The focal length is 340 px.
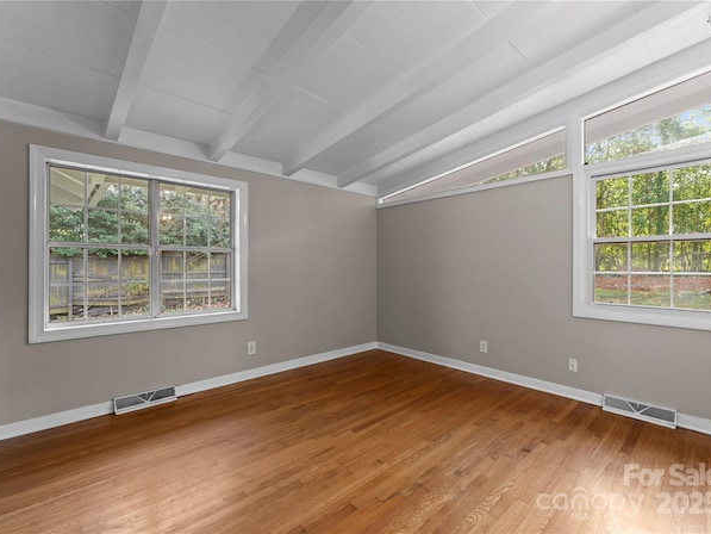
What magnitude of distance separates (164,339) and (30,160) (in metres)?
1.78

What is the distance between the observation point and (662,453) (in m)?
2.25

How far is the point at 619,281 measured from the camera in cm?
307

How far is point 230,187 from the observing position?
377 centimetres

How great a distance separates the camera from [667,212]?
2.81 metres

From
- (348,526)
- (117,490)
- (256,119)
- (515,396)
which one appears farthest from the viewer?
(515,396)

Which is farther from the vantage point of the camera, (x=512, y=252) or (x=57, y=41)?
(x=512, y=252)

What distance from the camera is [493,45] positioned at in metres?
2.27

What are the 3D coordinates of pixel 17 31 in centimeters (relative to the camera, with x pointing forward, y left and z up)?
(206, 200, 139)

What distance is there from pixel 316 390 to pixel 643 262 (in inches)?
131

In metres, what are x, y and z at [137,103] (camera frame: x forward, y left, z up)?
(2.78, 1.76, 1.32)

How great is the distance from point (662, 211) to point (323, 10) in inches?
124

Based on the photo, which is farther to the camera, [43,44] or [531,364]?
[531,364]

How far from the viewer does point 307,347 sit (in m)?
4.41

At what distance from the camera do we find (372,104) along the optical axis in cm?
298

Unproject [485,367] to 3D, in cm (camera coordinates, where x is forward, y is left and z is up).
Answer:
(390, -153, -118)

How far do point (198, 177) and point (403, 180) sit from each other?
2688mm

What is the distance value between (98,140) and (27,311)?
150 cm

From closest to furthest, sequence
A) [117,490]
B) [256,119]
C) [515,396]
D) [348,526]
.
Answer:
[348,526]
[117,490]
[256,119]
[515,396]

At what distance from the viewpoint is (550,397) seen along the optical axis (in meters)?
3.25

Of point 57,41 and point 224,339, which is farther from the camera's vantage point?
point 224,339

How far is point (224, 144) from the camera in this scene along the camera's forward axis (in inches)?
128

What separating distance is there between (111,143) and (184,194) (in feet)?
2.43
